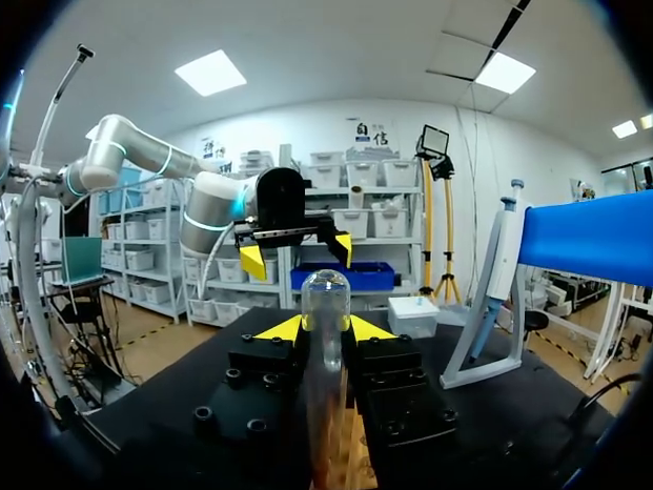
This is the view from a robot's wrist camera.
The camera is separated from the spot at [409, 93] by 2.0 meters.
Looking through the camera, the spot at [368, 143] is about 2.2 meters away.
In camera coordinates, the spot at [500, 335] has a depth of 0.4 meters.
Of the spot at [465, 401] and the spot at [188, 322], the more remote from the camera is the spot at [188, 322].
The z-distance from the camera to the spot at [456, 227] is 2.1 meters.
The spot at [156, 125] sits 2.2 meters from the camera.
